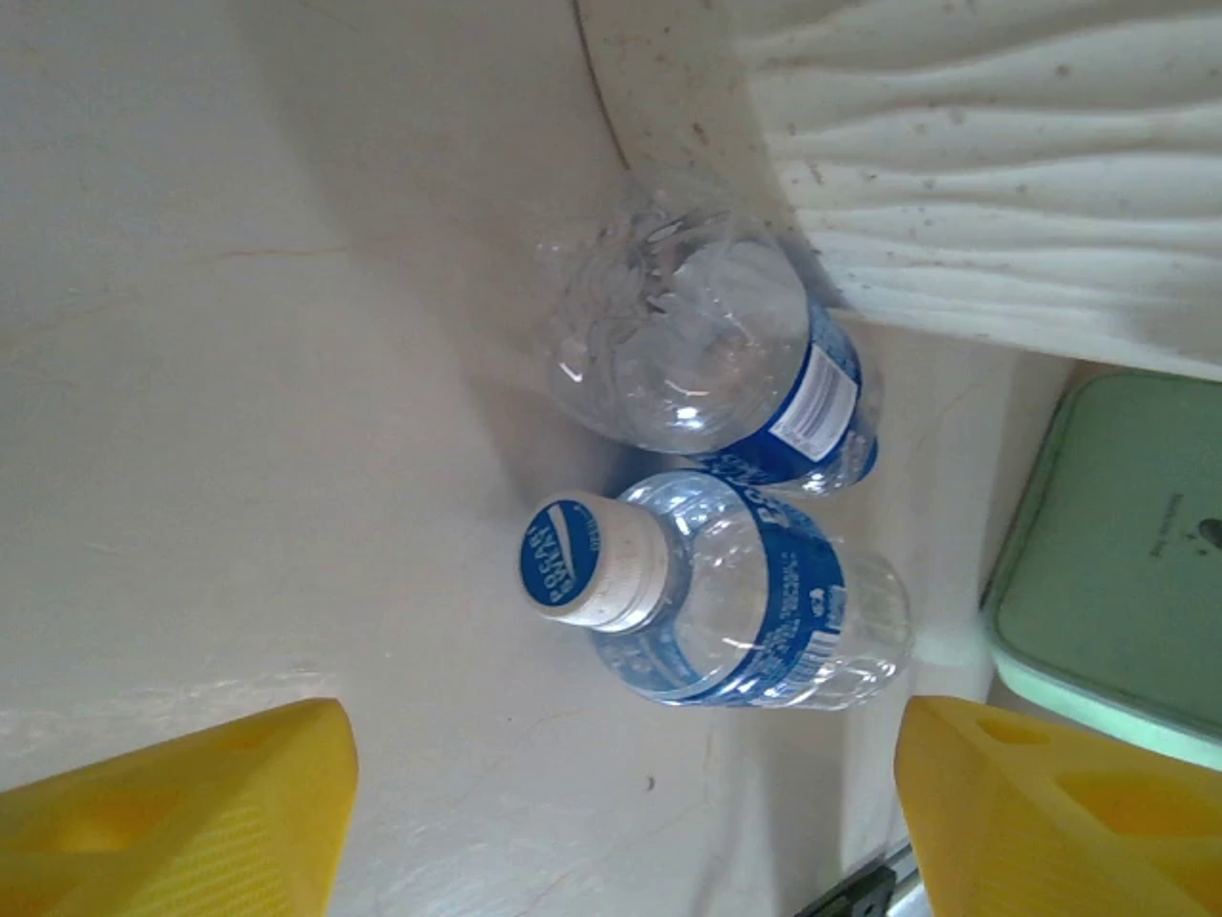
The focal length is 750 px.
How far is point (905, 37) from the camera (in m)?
0.13
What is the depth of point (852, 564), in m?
0.23
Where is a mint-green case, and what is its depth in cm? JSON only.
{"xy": [1104, 593], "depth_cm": 50.4}
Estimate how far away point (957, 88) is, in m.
0.13
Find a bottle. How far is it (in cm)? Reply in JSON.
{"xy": [711, 591], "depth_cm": 18.1}
